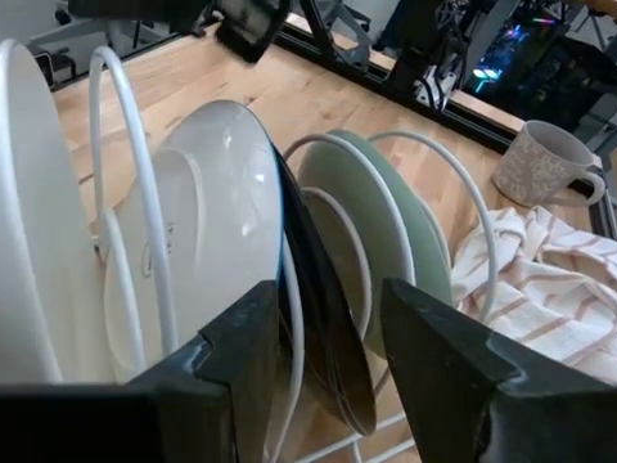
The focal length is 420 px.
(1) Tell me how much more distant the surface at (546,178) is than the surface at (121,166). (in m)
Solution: 0.167
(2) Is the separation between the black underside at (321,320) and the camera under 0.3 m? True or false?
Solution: true
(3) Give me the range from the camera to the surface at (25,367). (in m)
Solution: 0.131
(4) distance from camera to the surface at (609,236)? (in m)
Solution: 0.656
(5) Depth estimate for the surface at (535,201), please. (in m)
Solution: 0.650
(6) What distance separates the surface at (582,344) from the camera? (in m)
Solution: 0.412
